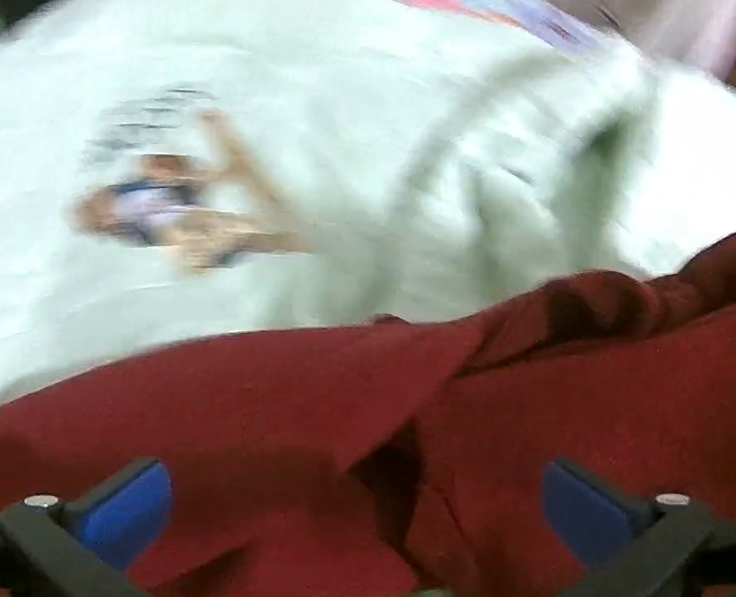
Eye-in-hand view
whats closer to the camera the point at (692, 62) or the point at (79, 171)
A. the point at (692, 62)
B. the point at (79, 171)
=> B.
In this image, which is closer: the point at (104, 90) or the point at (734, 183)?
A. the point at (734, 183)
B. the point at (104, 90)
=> B.
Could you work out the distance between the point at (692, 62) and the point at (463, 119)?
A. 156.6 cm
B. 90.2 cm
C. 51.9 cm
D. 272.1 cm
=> B.
